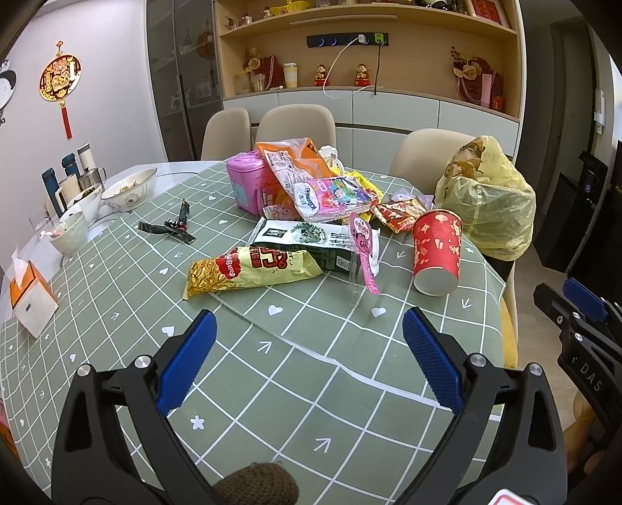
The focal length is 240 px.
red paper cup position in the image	(437, 251)
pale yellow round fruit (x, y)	no pale yellow round fruit in view
